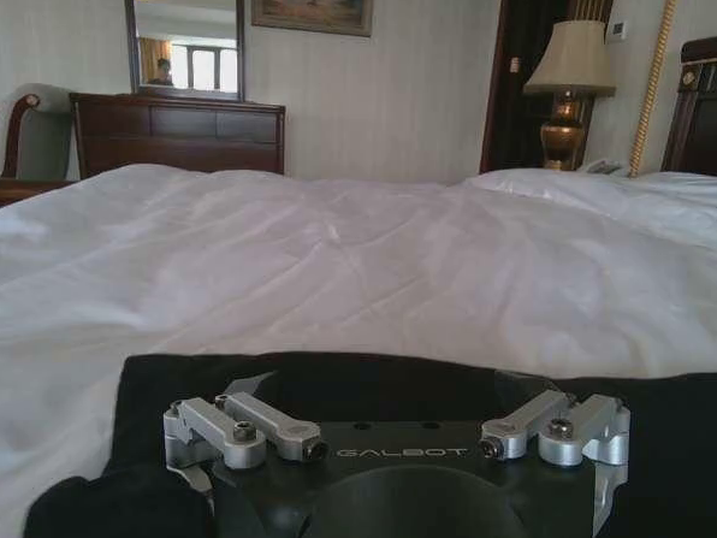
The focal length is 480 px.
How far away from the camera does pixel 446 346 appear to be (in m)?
0.37

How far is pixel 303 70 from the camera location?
3274 mm

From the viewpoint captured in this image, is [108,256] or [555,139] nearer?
[108,256]

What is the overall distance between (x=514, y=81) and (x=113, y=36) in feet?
8.93

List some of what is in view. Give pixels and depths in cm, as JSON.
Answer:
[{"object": "black cloth", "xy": [685, 448], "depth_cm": 25.3}]

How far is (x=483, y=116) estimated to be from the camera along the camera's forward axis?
365.9 cm

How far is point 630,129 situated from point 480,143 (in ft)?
5.00

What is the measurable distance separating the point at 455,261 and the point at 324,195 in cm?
51.5

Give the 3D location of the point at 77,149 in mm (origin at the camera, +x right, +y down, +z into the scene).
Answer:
(-1586, -673, 2674)

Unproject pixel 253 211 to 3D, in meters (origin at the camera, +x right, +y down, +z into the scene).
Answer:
(-0.182, -0.100, 0.823)

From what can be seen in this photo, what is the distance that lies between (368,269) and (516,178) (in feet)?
3.46

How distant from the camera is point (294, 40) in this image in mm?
3205

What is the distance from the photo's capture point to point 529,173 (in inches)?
56.45

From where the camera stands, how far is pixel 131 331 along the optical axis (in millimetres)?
379

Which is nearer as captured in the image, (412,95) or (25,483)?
(25,483)

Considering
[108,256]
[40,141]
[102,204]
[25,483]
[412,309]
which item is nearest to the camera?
[25,483]

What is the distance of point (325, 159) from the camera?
3478 mm

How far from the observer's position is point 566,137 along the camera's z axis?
2.37 meters
